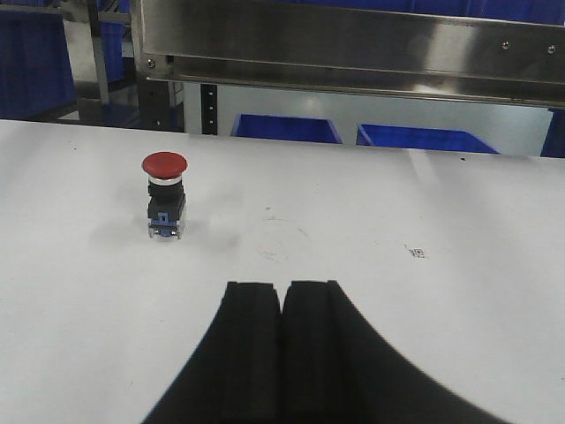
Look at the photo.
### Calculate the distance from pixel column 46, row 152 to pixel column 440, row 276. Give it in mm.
448 millimetres

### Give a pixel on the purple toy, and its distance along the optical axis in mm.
purple toy not visible

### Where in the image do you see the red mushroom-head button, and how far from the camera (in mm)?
column 165, row 195, 389 millimetres

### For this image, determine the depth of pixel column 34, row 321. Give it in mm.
319 millimetres

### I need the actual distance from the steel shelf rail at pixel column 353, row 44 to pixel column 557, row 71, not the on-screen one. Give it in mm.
269 millimetres

